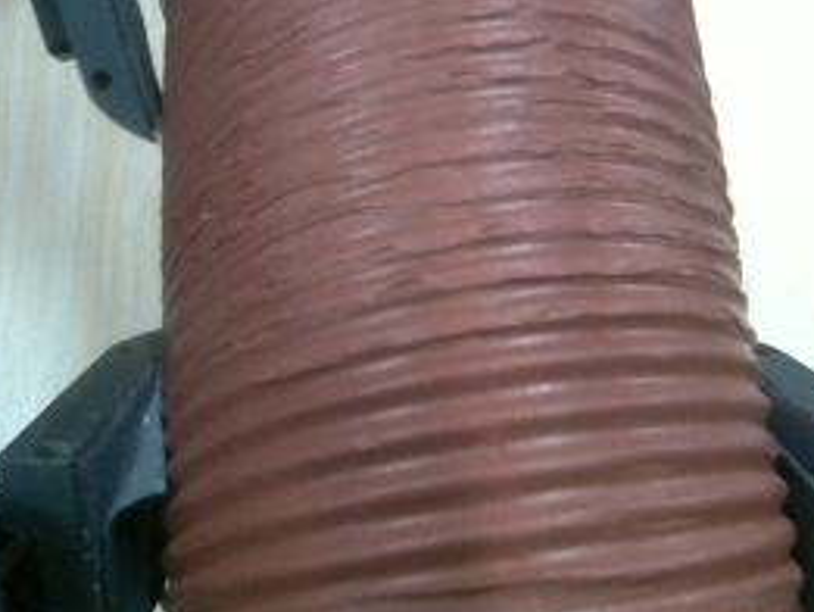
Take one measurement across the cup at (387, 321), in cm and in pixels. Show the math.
Real span ≈ 6.0 cm
Edge pixels: (166, 321), (743, 321)
Span in pixels = 743 − 166 = 577 px
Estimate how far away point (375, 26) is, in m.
0.061
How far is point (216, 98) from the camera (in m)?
0.070
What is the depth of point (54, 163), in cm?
24.3
